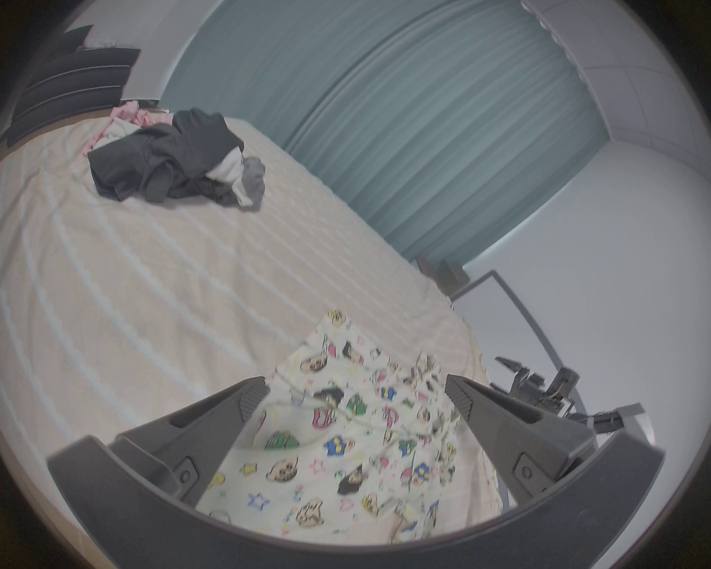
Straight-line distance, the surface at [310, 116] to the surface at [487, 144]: 4 ft.
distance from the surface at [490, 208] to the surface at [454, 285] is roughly 2 ft
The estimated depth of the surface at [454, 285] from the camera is 5 ft.
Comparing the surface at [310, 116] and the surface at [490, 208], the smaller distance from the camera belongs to the surface at [310, 116].
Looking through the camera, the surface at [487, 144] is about 3 ft away.
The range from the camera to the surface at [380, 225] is 5 ft.
